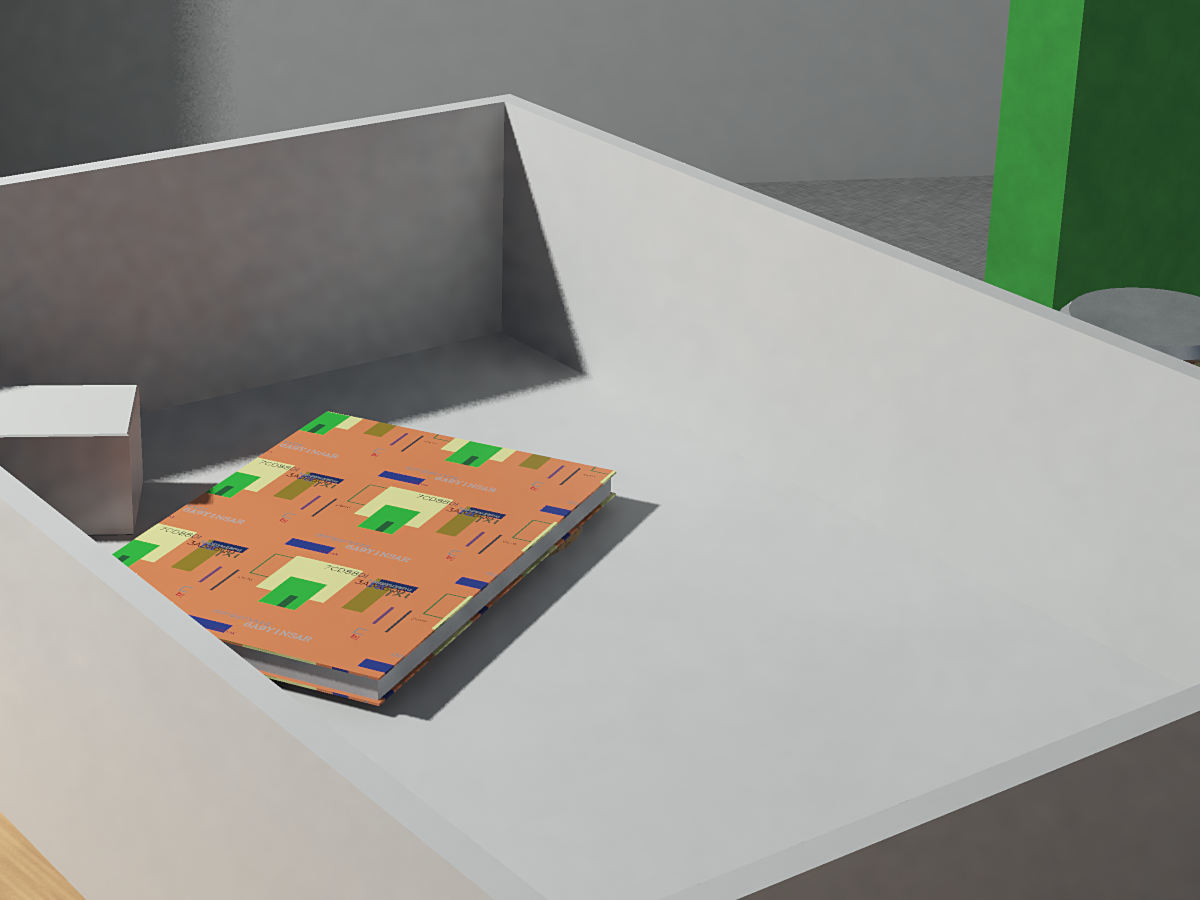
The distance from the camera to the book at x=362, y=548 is 97.3 centimeters.
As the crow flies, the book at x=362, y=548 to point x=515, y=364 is 24.6 centimeters.
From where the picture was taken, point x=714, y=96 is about 436.6 centimeters away.
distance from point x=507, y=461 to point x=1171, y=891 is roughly 43.7 centimeters
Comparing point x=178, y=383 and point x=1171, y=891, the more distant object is point x=178, y=383.
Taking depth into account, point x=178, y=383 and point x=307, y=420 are 6.2 centimeters apart.
